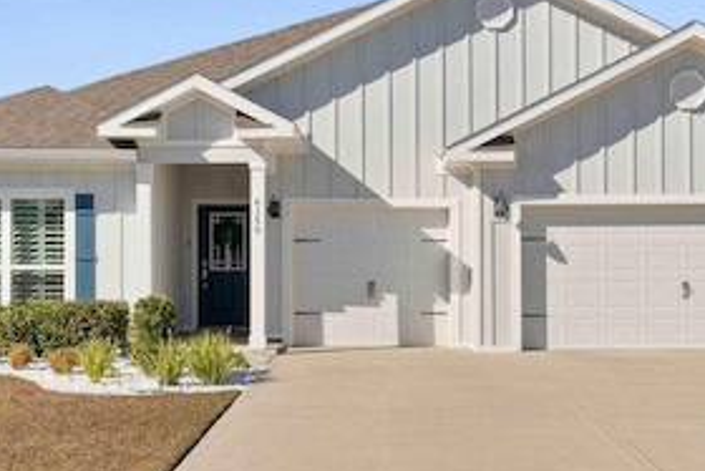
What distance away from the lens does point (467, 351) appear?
16545mm

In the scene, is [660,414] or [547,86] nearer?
[660,414]

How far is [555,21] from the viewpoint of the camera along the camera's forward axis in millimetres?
18409

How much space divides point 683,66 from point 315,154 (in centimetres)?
593

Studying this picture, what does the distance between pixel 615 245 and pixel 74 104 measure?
9903mm

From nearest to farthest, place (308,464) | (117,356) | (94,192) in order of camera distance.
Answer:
1. (308,464)
2. (117,356)
3. (94,192)

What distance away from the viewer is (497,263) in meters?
16.7

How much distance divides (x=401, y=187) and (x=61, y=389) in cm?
708

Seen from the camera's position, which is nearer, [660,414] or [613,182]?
[660,414]

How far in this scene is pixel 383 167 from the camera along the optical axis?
17.6 m

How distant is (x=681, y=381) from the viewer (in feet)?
42.7

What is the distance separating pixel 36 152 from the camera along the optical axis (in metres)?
17.5

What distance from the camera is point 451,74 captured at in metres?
18.0

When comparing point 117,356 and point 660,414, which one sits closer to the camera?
point 660,414

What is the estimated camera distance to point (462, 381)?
519 inches

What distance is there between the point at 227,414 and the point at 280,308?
644cm

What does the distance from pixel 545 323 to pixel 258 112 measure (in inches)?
216

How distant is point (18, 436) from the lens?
9.42 metres

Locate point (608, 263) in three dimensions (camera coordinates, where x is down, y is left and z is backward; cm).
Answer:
(43, -398, -1672)

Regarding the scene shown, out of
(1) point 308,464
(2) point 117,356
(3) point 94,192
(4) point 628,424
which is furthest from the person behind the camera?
(3) point 94,192

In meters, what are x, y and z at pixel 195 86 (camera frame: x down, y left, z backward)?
(-2.24, 2.37, -16.35)

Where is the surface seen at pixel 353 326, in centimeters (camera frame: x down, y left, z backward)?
(147, -3, -1744)

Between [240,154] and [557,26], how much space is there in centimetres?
600
